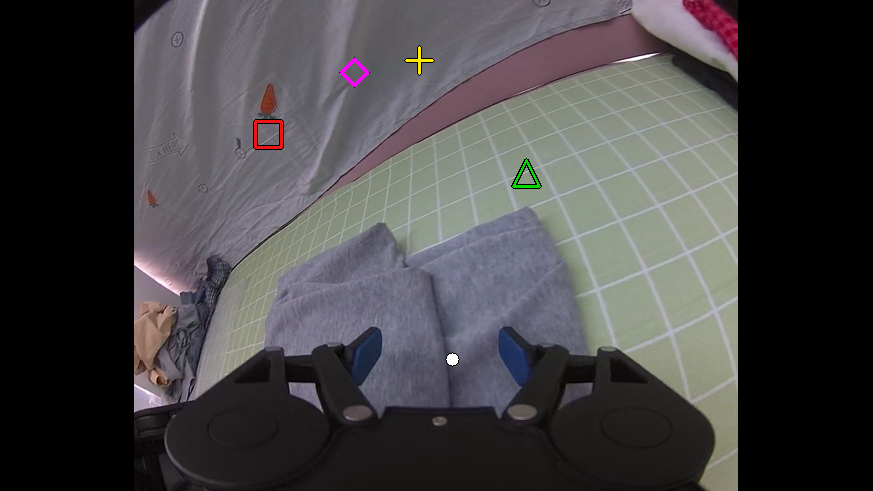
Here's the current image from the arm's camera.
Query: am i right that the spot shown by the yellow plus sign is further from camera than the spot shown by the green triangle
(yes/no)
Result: yes
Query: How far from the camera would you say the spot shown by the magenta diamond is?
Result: 32.1 cm
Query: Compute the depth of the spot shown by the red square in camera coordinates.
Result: 37.5 cm
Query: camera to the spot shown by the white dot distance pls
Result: 17.4 cm
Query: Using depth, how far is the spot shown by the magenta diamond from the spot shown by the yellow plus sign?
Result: 9.4 cm
